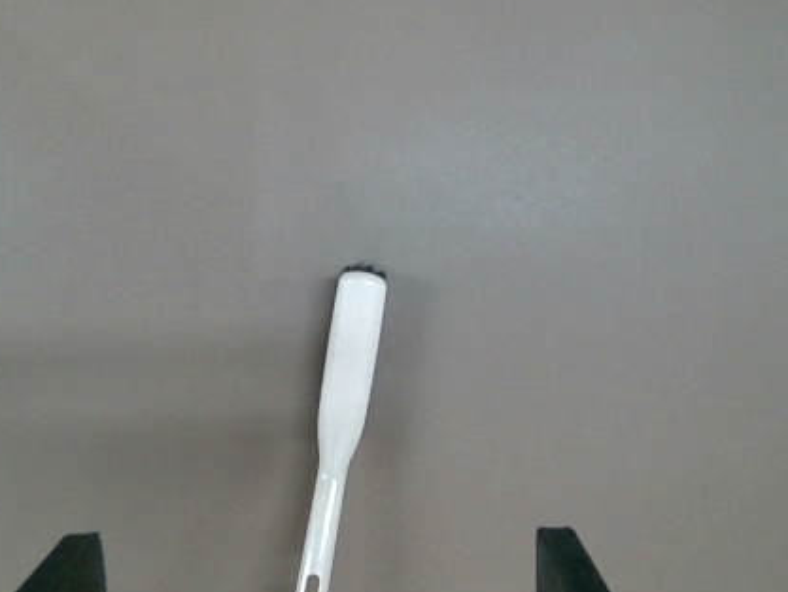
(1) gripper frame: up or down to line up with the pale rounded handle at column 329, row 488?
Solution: Down
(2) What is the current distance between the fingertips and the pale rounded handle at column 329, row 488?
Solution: Approximately 447 mm
